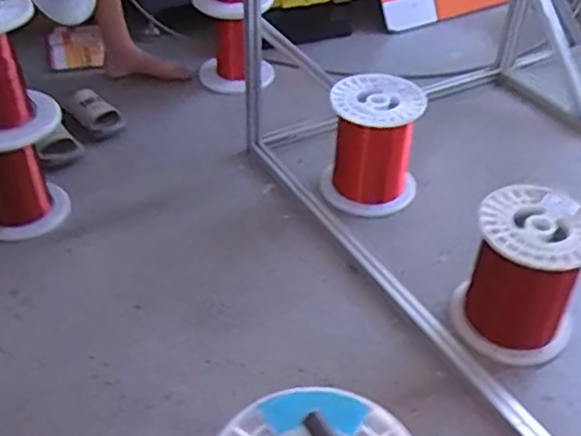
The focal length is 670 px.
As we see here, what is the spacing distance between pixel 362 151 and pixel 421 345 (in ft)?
1.400

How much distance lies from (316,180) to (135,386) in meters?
0.650

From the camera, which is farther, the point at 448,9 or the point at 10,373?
the point at 448,9

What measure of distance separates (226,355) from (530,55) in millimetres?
1303

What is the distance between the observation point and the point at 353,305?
47.86 inches

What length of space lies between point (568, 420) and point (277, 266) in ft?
1.899

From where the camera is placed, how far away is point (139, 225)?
141.0 centimetres

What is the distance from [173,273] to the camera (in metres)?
1.304

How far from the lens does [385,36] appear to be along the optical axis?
201.3cm

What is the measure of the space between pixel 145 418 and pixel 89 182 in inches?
25.74

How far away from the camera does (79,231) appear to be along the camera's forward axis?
137.9cm

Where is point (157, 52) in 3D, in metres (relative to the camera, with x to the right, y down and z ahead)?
(-0.430, -0.535, 2.160)

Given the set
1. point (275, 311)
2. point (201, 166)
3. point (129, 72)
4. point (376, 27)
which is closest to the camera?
point (275, 311)

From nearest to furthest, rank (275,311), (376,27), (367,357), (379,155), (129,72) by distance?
(367,357) < (275,311) < (379,155) < (129,72) < (376,27)

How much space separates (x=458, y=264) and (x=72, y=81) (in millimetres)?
1181

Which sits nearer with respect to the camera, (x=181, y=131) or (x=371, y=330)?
(x=371, y=330)

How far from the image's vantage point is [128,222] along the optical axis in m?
1.414

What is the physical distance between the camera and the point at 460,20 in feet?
7.021

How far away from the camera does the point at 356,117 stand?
1.325 metres

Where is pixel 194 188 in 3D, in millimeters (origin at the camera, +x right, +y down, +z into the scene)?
(-214, -65, 1485)

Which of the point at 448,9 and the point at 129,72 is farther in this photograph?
the point at 448,9

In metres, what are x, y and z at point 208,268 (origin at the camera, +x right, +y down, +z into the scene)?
(-0.162, 0.100, 1.317)

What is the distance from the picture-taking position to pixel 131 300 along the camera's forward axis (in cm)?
124.8
